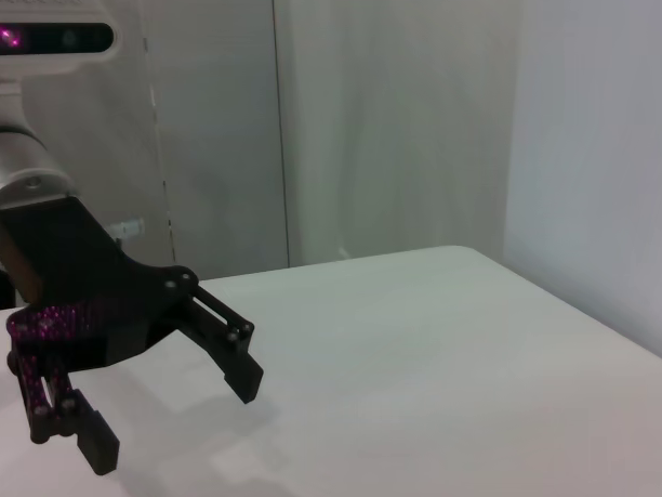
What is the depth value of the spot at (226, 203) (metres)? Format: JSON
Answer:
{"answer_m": 1.828}
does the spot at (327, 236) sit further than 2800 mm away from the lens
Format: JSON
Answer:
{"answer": false}
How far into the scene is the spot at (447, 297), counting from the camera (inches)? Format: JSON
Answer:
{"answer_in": 26.5}
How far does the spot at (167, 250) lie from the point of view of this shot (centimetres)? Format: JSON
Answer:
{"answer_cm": 183.6}
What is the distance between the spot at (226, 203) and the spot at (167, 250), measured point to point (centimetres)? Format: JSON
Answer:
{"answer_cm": 21.2}
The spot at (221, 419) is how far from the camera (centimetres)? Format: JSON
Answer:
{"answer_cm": 48.3}
